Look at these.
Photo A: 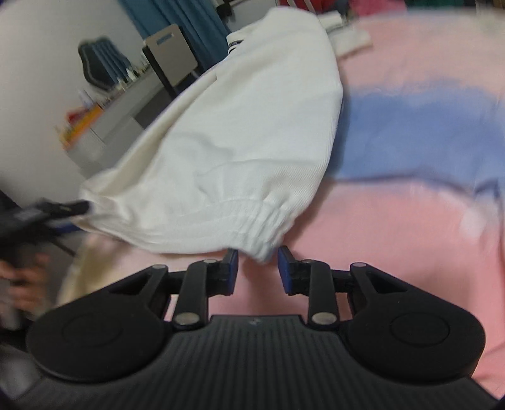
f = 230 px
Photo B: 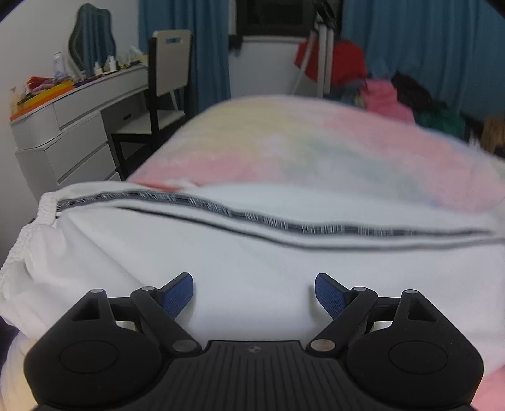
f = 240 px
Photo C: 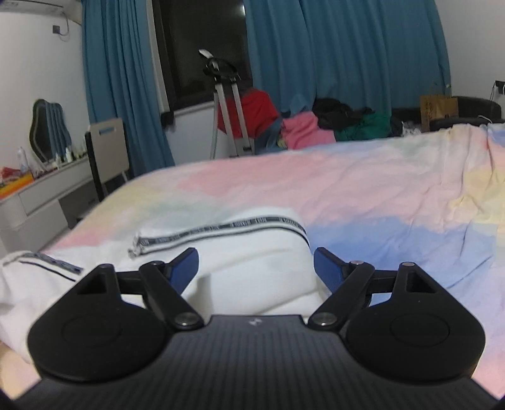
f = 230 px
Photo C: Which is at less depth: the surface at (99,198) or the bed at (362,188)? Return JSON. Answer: {"value": "bed at (362,188)"}
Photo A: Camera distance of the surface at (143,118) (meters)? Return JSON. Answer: {"value_m": 1.49}
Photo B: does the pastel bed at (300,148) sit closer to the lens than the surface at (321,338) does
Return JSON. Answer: {"value": false}
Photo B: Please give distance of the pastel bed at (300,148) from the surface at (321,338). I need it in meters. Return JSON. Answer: {"value_m": 0.39}
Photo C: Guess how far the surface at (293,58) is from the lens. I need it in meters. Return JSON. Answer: {"value_m": 1.42}
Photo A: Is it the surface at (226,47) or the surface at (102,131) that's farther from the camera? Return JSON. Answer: {"value": "surface at (226,47)"}
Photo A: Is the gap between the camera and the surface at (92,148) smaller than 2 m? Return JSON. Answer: {"value": true}
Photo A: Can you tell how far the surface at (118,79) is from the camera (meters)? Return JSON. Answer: {"value_m": 1.51}
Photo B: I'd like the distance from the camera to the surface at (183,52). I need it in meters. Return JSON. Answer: {"value_m": 1.06}
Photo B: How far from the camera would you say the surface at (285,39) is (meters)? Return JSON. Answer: {"value_m": 1.31}
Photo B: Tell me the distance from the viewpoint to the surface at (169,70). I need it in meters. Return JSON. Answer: {"value_m": 1.03}
